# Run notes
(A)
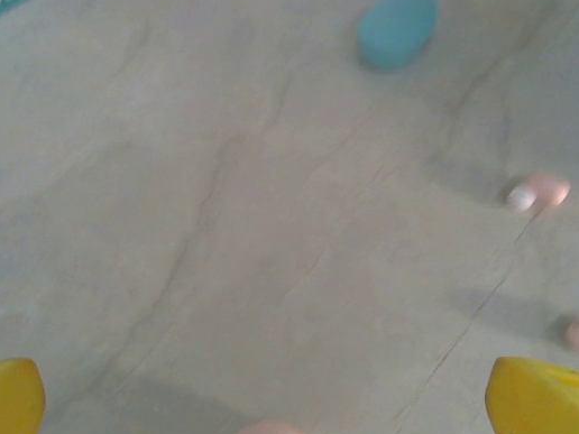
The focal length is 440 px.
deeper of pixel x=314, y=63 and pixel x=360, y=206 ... Pixel x=314, y=63.
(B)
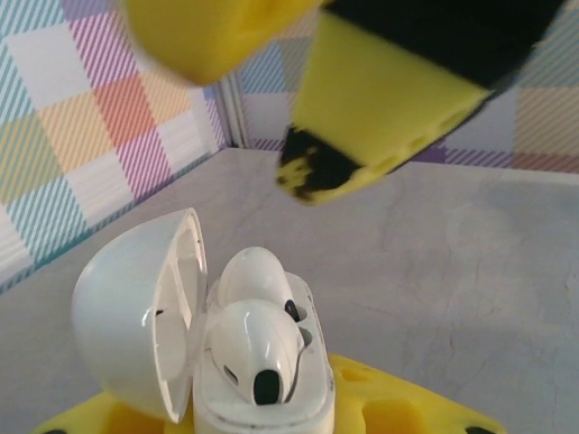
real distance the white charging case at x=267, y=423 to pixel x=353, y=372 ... 2.6 centimeters.
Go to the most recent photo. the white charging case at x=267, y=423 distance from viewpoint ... 5.3 centimeters.
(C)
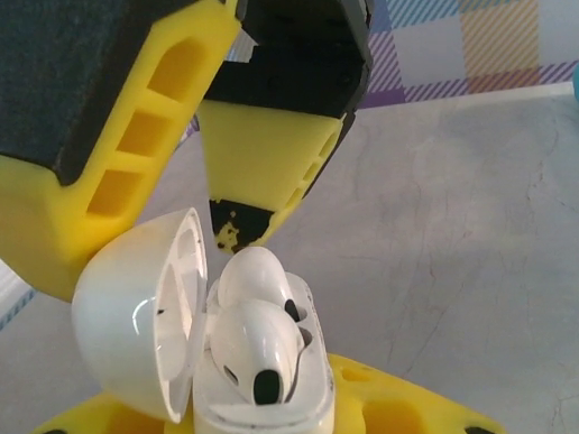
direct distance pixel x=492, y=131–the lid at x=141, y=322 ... 50.0 centimeters.
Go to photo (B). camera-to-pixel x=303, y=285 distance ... 8.6 centimeters.
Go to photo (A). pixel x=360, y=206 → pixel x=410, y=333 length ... 7.6 centimeters.
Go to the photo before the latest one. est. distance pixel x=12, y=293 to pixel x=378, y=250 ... 41.2 centimeters.
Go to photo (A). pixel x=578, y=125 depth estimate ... 26.8 centimeters.
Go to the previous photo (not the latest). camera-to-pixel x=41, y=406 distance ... 33.4 centimeters.
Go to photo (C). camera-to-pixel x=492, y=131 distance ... 48.3 centimeters.
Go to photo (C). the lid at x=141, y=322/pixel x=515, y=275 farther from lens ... Pixel x=515, y=275.
